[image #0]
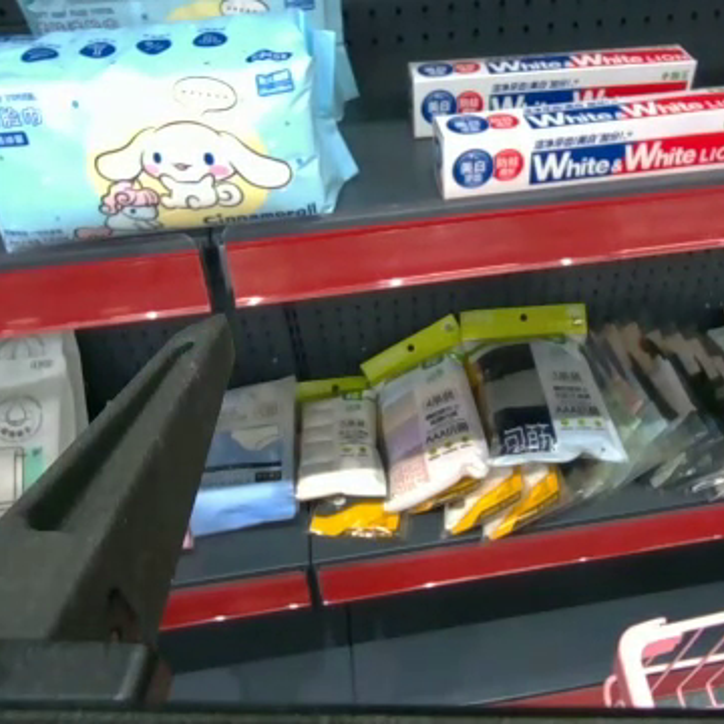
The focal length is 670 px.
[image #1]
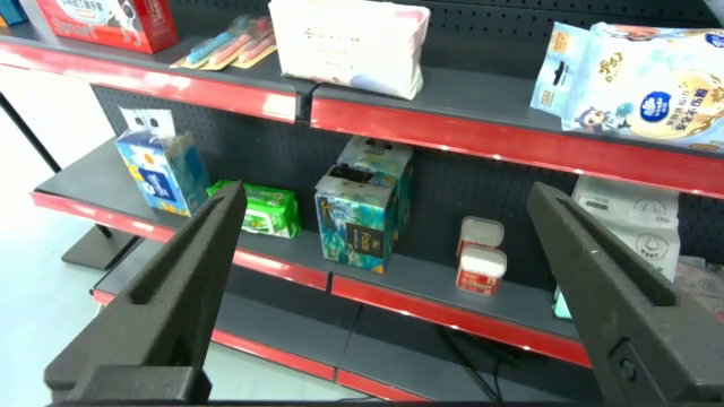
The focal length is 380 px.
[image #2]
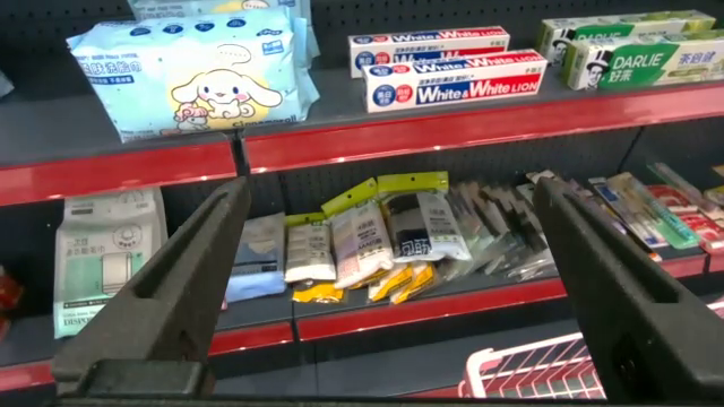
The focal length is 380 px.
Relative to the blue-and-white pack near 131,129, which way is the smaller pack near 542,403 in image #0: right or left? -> right
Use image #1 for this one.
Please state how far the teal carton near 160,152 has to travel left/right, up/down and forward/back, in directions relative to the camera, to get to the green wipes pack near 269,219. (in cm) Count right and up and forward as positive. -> (20.7, -12.9, 3.2)
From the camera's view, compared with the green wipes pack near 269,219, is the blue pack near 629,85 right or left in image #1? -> right
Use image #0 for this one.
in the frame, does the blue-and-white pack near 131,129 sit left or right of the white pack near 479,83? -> left
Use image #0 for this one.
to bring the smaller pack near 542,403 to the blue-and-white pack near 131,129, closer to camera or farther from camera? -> closer
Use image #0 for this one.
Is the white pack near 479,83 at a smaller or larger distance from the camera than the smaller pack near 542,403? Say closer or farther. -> closer
